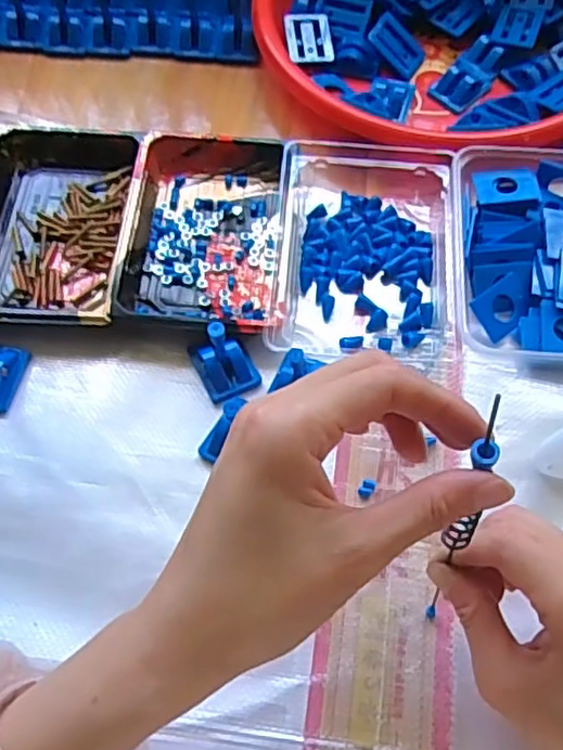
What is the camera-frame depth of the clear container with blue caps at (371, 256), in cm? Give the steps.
Opposite edges: (332, 143), (332, 360)
Physical span parallel to the image plane: about 14.5 cm
Span in pixels = 360 - 143 = 217 px
Focal length: about 680 px
Distance from the camera = focal length * physical span / span in pixels = 680 * 14.5 / 217 = 45.4 cm
